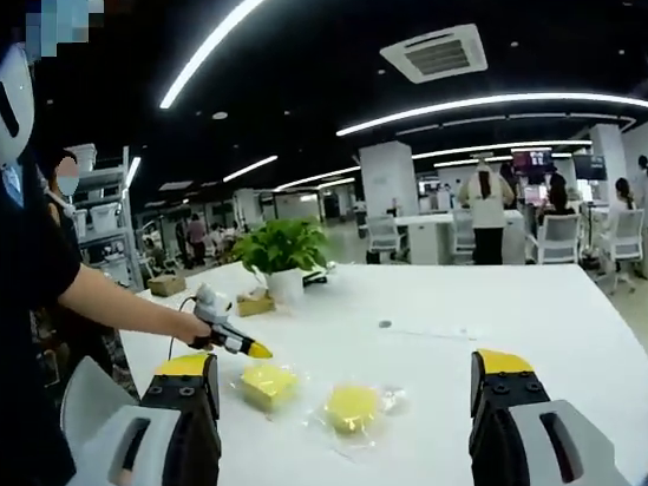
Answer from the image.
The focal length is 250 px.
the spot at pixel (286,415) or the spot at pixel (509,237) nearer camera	the spot at pixel (286,415)
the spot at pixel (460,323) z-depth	0.54 m
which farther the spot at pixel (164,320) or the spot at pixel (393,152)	the spot at pixel (393,152)
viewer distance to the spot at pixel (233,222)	5.48 m
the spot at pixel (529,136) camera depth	4.27 m
